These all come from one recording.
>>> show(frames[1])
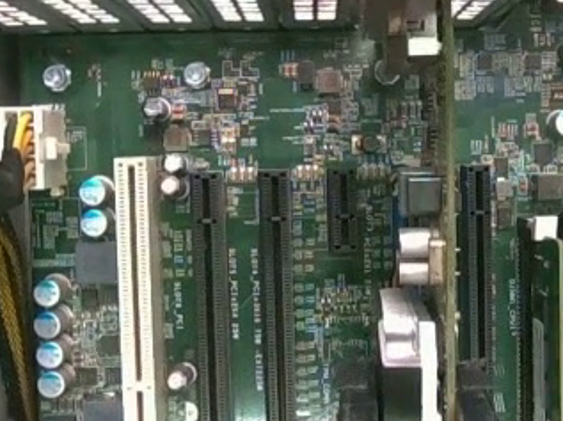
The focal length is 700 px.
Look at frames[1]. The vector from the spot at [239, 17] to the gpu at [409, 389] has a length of 11.6 centimeters.
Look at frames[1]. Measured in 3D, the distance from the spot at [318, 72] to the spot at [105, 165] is 7.2 centimeters.
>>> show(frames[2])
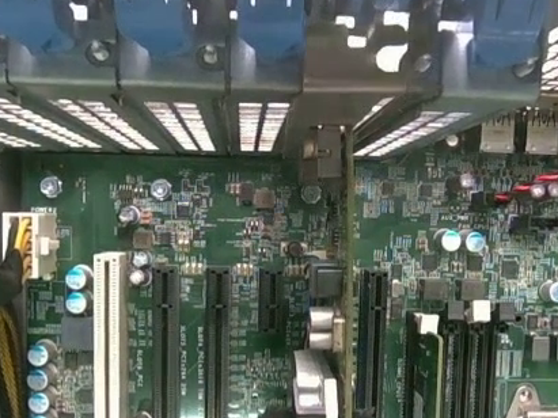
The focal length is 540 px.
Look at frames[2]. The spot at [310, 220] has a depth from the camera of 21.6 centimeters.
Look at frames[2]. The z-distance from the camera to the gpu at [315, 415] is 12.3 centimeters.
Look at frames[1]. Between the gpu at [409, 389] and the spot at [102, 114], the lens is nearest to the gpu at [409, 389].
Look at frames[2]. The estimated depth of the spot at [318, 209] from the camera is 21.6 centimeters.
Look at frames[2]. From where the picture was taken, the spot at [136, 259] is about 20.1 centimeters away.
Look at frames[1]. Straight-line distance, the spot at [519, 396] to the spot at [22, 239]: 16.3 centimeters.
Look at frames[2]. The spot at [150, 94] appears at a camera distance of 11.1 centimeters.
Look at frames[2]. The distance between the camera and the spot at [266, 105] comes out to 12.0 centimeters.
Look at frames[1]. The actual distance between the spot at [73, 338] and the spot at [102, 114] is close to 7.0 centimeters.
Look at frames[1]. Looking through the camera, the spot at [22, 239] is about 22.3 centimeters away.
